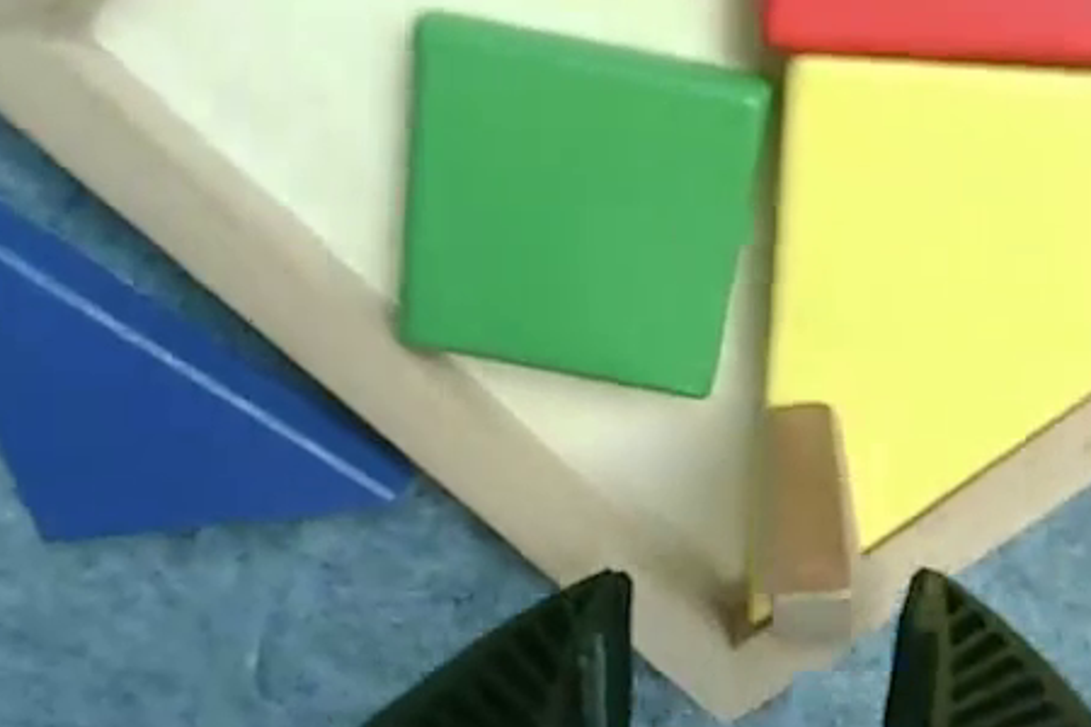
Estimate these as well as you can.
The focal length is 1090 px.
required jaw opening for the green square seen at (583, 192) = 35 mm
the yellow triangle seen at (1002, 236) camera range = 112 mm
